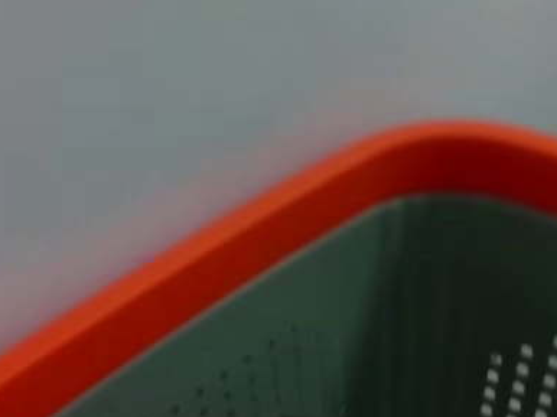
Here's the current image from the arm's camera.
From the camera's viewpoint, the farther of the point at (403, 234) and the point at (10, 310) is the point at (403, 234).
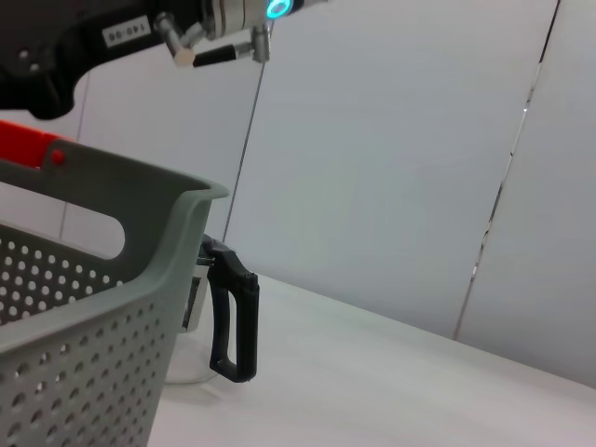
From the camera's viewpoint, the farther of the point at (319, 362) and the point at (497, 193) is the point at (497, 193).
